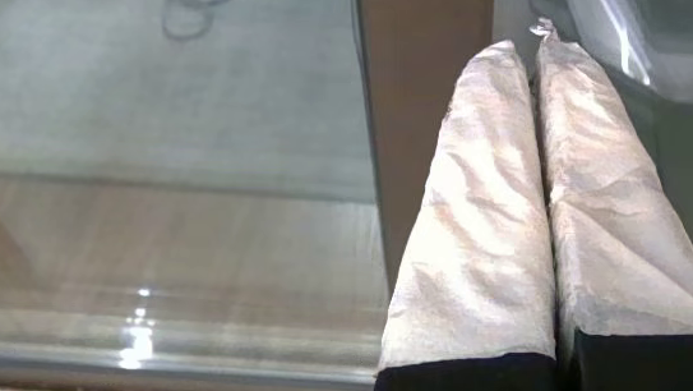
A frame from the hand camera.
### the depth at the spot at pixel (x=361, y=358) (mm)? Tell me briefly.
Depth: 1129 mm.

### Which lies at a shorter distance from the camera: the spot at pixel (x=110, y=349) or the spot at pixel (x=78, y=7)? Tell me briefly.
Closer: the spot at pixel (x=78, y=7)

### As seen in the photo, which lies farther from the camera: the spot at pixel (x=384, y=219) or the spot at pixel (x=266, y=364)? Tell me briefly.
The spot at pixel (x=266, y=364) is deeper.

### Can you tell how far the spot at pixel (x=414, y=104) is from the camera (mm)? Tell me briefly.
591 mm from the camera.

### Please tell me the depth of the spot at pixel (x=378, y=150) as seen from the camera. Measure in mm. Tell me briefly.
Roughly 652 mm from the viewpoint.

